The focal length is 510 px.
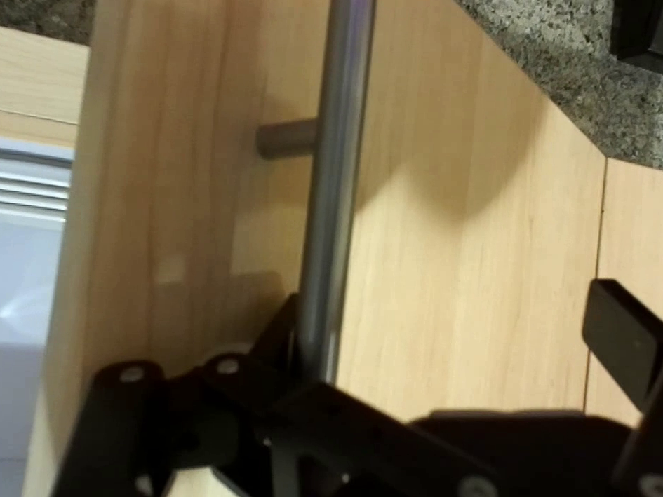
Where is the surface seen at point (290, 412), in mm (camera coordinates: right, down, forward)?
(-7, 30, 94)

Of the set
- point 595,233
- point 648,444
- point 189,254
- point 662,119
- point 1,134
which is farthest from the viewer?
point 662,119

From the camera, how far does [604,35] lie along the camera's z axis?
0.757 m

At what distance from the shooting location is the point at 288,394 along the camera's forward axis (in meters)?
0.096

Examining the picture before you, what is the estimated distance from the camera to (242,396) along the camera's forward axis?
0.108m

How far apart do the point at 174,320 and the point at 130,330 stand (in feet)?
0.035

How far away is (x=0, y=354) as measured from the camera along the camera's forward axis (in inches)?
20.57

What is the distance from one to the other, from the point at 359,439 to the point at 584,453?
39mm

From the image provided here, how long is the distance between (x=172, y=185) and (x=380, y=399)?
0.111 m

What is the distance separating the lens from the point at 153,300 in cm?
12.2

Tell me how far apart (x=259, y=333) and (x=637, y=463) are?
0.319 ft

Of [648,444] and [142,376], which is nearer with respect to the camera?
[648,444]

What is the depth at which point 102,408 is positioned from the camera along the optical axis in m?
0.097

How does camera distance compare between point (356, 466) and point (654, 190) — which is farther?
point (654, 190)

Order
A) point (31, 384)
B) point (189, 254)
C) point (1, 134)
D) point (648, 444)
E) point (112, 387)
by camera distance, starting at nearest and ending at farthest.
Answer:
point (648, 444) < point (112, 387) < point (189, 254) < point (1, 134) < point (31, 384)

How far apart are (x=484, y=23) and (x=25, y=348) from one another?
0.693m

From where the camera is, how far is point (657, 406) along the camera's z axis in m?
0.087

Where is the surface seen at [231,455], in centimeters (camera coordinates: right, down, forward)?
(-2.2, 4.5, 11.3)

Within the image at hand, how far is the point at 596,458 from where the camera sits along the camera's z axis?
0.084 meters

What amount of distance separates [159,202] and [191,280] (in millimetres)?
20

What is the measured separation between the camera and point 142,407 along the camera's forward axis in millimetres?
96

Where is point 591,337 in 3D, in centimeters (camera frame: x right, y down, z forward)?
(7.9, 2.7, 15.4)

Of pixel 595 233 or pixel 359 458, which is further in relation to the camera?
pixel 595 233
